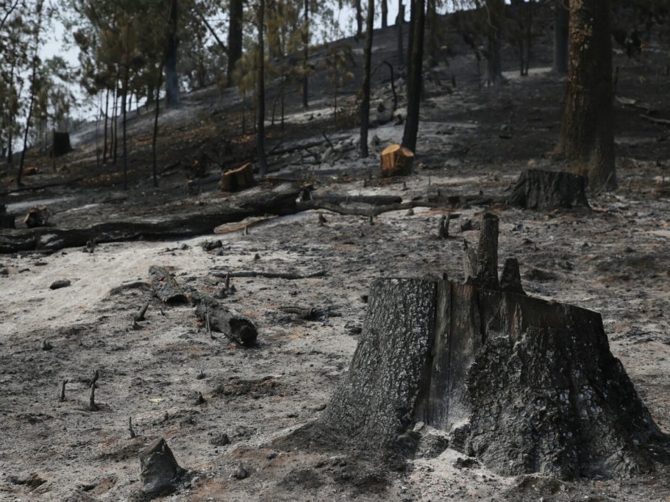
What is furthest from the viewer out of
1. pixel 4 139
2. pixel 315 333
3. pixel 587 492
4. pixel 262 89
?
pixel 4 139

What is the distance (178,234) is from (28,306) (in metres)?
3.38

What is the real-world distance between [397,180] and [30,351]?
9539mm

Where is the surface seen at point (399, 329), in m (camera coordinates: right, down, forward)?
(0.32, 0.38, 3.84)

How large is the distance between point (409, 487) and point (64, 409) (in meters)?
2.68

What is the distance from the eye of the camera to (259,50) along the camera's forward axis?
59.7ft

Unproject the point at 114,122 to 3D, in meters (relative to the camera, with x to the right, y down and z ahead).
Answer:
(-7.42, -4.33, 26.51)

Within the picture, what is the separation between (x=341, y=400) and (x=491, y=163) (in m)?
13.3

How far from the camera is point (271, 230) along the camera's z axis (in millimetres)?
11277

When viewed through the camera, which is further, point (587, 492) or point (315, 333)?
point (315, 333)

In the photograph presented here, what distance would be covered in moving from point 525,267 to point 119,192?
14411mm

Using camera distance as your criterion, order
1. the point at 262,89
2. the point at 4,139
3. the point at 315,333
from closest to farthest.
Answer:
the point at 315,333 < the point at 262,89 < the point at 4,139

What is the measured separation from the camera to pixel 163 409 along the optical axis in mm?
5097

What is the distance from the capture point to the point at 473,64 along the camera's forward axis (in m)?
35.0

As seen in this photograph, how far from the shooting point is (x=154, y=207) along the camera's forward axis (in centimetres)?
1560

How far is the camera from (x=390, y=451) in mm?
3735

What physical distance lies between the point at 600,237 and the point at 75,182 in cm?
1833

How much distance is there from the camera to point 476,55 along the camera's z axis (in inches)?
1043

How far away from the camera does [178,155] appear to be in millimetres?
25032

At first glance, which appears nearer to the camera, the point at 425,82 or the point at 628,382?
the point at 628,382

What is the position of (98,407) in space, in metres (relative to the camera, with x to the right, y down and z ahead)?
(-1.54, 1.02, 5.13)

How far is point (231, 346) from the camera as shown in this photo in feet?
21.2

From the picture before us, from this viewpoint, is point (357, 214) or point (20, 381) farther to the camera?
point (357, 214)
